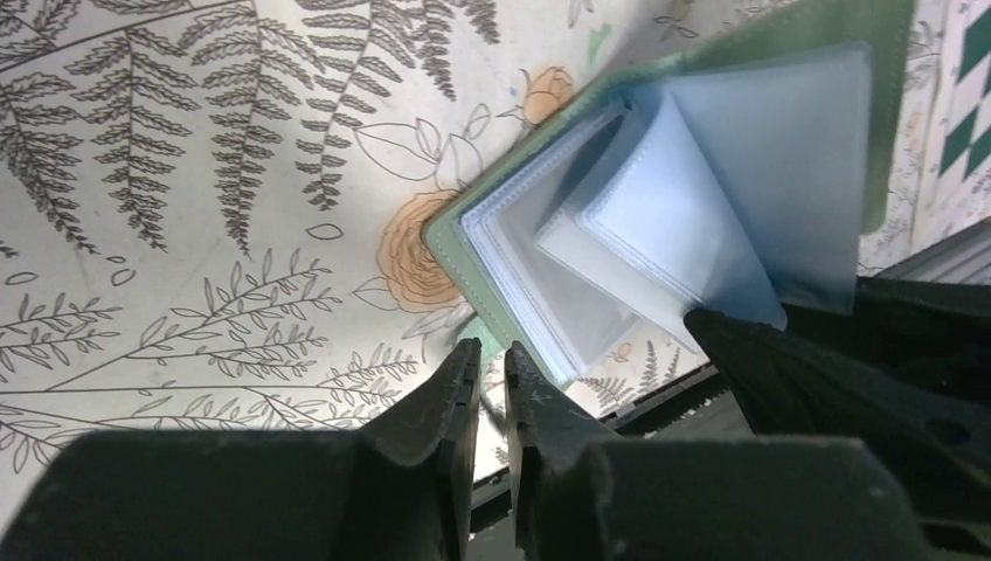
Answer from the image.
gap fingertips the sage-green cover at pixel (x=813, y=23) ... 131 millimetres.
the wallet at pixel (x=686, y=198) horizontal offset from tool tip ... 63 millimetres to the right.
the wallet at pixel (x=686, y=198) range from camera ... 163 millimetres.
